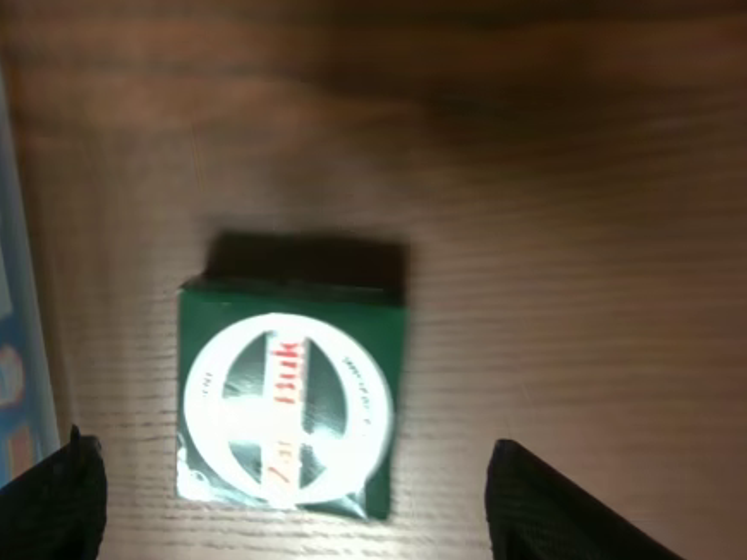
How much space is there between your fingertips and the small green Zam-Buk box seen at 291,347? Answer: 5.6 cm.
